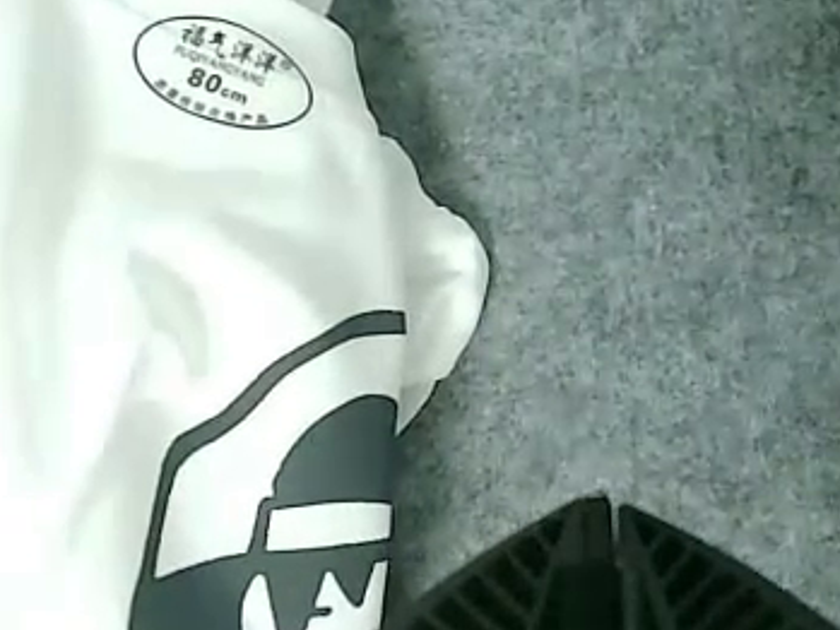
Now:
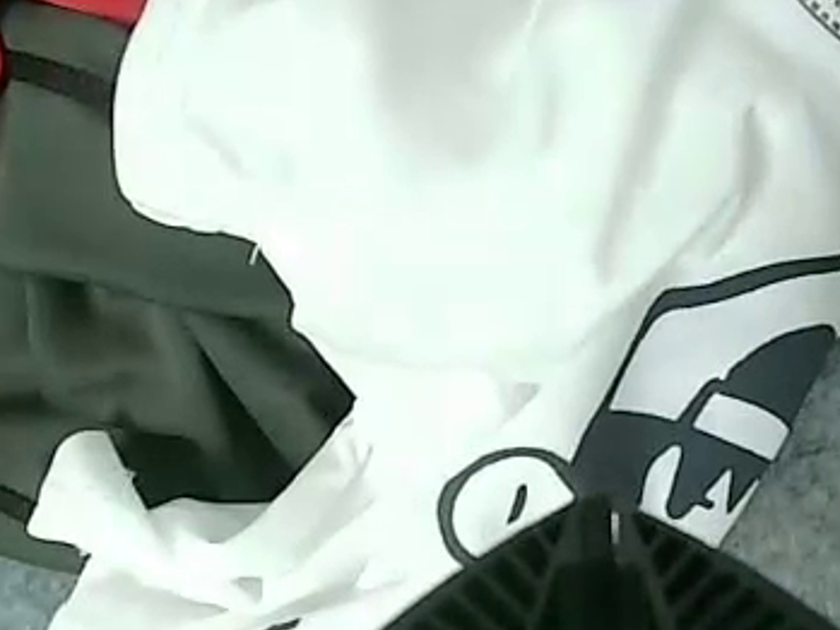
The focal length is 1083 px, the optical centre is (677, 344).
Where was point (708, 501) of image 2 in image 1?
[323, 608]
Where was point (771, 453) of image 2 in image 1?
[381, 533]
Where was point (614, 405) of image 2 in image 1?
[162, 571]
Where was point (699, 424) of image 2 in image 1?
[271, 545]
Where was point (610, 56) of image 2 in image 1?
out of view
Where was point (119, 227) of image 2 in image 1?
out of view
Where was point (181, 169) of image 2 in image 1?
out of view
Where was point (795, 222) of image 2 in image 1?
[261, 322]
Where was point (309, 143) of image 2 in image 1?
out of view
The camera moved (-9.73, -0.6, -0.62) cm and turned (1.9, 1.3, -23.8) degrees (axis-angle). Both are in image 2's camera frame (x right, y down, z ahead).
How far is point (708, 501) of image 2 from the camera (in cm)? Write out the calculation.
Same point in image 1: (323, 608)
Lens distortion: small
With the camera's turn undone = (323, 608) rotated by (-1.9, -1.3, 23.8) degrees = (209, 474)
Parallax in x = 209 - 708 = -499 px
Pixels from centre = 209 - 677 = -468 px
Depth = (focal length · move right - pixels from centre · move ahead) / parallax = (1083 · (-9.73) - (-468) · (-0.62)) / (-499) = (-10537.59 - 290.16) / (-499) = -10827.75 / (-499) = 21.7 cm
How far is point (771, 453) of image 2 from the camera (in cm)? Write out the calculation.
Same point in image 1: (381, 533)
Lens distortion: small
With the camera's turn undone = (381, 533) rotated by (-1.9, -1.3, 23.8) degrees = (294, 428)
Parallax in x = 294 - 771 = -477 px
Pixels from centre = 294 - 677 = -383 px
Depth = (focal length · move right - pixels from centre · move ahead) / parallax = (1083 · (-9.73) - (-383) · (-0.62)) / (-477) = (-10537.59 - 237.46) / (-477) = -10775.05 / (-477) = 22.6 cm
